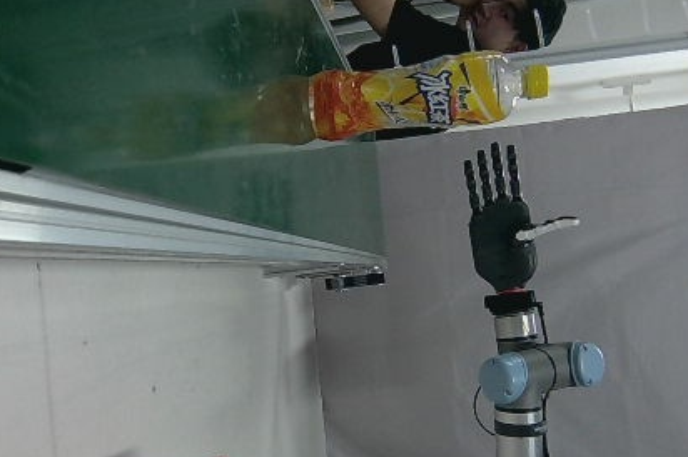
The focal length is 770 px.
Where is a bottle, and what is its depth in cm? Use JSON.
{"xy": [475, 87], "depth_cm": 72.9}
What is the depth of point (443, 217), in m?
1.697
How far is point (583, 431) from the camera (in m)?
1.667
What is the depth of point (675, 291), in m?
1.644
